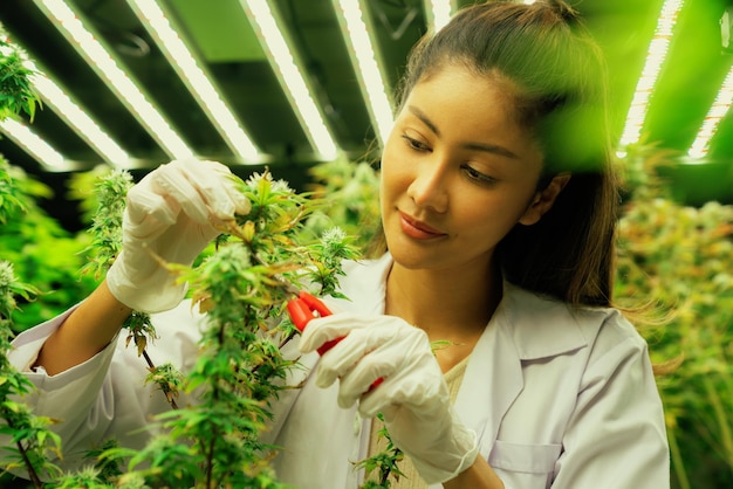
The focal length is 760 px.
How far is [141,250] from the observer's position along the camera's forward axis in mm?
1085

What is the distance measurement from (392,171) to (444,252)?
0.56ft

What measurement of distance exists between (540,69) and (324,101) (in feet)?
9.53

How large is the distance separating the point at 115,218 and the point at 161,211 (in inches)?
7.1

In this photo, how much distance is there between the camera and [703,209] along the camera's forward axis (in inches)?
141

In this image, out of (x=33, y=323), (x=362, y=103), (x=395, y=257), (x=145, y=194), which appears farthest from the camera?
(x=362, y=103)

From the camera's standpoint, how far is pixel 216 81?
13.3ft

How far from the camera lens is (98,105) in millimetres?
4520

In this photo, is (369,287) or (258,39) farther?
(258,39)

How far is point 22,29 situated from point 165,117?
910 mm

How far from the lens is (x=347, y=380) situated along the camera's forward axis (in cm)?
97

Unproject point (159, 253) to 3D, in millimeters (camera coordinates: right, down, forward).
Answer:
(-311, 13, 1145)

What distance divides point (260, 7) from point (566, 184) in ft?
6.40

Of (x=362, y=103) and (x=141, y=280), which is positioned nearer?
(x=141, y=280)

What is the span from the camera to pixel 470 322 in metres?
1.65

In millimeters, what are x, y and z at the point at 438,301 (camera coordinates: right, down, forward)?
(153, 121, 1613)

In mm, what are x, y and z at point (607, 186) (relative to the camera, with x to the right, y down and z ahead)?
(500, -120, 1577)

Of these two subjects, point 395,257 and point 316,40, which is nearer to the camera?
point 395,257

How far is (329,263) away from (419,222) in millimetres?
244

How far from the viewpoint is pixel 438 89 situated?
1312mm

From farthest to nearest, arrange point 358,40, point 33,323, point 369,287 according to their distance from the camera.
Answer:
1. point 358,40
2. point 33,323
3. point 369,287

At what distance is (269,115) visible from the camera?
4602 mm

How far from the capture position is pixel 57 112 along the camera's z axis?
420cm
